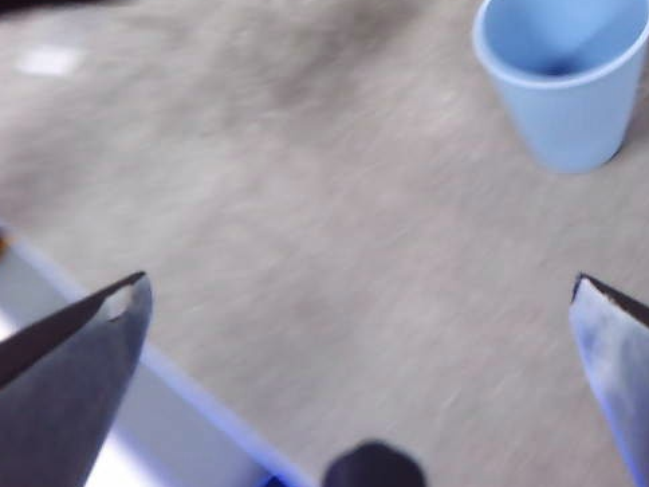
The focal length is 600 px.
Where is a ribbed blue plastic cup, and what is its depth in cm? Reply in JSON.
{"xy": [563, 26], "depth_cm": 33.5}
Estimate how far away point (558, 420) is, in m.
0.30
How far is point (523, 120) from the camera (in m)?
0.33
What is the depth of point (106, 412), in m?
0.10
